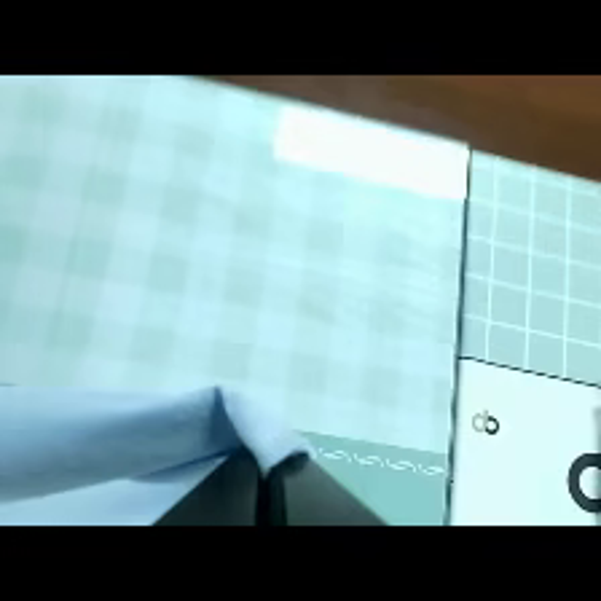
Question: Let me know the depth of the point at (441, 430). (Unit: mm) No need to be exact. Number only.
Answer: 658

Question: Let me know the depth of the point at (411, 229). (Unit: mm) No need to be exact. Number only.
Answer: 720

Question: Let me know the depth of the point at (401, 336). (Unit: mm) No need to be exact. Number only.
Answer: 679

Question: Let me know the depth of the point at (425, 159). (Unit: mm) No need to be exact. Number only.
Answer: 751

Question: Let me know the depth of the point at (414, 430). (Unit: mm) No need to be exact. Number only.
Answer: 649

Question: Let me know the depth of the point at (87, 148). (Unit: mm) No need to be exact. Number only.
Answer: 669

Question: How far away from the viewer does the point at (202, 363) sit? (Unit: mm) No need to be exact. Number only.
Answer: 616

